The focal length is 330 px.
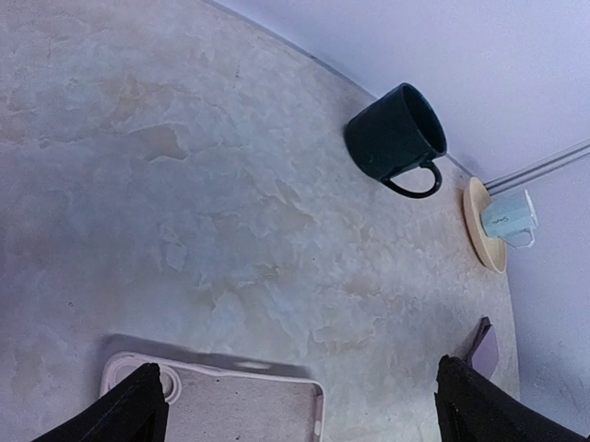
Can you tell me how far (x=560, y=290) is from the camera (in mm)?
600

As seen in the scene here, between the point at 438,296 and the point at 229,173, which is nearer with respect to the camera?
the point at 229,173

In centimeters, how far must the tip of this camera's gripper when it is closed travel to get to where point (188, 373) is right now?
10.7

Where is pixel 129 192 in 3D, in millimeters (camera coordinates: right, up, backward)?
(-103, 18, -183)

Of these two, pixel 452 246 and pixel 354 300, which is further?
pixel 452 246

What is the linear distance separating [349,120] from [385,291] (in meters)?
0.205

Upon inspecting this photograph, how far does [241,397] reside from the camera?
0.186m

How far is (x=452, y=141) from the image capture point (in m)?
0.602

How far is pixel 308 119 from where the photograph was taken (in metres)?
0.324

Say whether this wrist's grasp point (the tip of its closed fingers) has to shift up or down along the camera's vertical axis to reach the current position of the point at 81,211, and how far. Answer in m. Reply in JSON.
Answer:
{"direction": "up", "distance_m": 0.056}

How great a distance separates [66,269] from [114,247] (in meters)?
0.032

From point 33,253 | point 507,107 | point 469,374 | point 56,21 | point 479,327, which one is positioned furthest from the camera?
point 507,107

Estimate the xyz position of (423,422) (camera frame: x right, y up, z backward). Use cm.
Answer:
(14.1, -22.2, -29.4)

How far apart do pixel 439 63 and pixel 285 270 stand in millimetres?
392

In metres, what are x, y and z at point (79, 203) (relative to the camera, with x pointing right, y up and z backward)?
(-0.125, 0.010, -0.160)

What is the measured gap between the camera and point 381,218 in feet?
1.149

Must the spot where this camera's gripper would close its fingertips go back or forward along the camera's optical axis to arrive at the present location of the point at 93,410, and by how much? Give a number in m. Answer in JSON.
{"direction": "back", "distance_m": 0.033}

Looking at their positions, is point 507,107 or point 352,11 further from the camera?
point 507,107

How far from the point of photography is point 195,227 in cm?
20.6

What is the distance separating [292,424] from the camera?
0.200 meters

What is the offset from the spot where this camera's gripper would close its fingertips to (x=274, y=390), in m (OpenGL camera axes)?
(-0.016, -0.065, -0.108)

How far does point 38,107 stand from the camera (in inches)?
6.00

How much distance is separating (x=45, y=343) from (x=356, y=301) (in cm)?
24.1

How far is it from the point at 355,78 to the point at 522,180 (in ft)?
1.960

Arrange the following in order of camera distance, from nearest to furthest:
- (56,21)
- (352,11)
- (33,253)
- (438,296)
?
1. (33,253)
2. (56,21)
3. (352,11)
4. (438,296)

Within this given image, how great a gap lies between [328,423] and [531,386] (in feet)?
2.361

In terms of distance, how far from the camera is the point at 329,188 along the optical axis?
30.9cm
